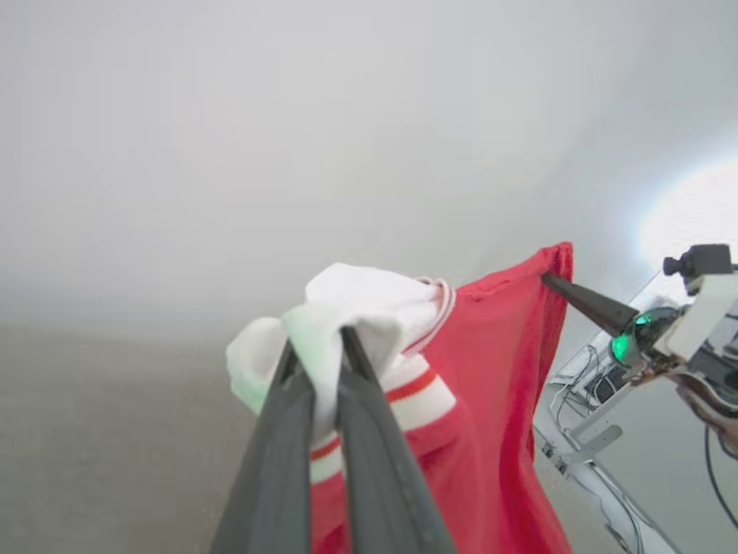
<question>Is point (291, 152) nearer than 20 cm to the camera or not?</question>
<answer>No.</answer>
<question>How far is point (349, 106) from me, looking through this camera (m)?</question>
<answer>About 0.433 m.</answer>
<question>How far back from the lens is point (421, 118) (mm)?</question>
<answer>About 488 mm.</answer>
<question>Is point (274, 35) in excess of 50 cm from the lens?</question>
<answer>No.</answer>
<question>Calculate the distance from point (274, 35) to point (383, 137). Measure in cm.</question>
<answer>About 17.7 cm.</answer>
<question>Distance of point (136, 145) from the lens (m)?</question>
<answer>About 0.355 m.</answer>
